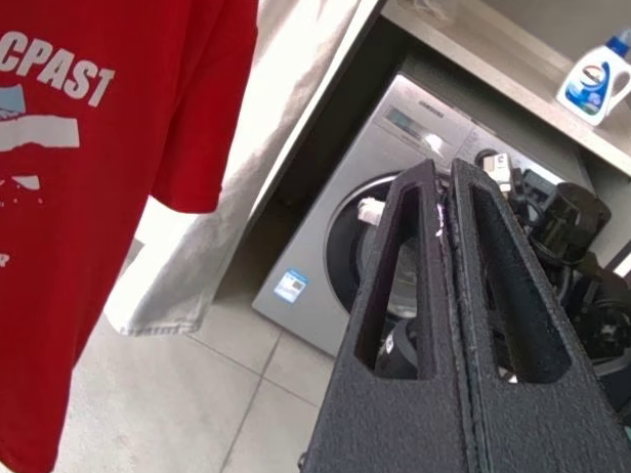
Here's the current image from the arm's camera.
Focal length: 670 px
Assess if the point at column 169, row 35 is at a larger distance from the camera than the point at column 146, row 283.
No
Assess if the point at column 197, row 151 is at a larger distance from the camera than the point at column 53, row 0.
Yes
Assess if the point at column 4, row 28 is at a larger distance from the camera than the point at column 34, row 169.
No
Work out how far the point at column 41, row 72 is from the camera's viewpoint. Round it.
41 cm
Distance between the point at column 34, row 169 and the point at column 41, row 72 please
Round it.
7 cm
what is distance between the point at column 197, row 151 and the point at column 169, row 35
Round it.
11 cm
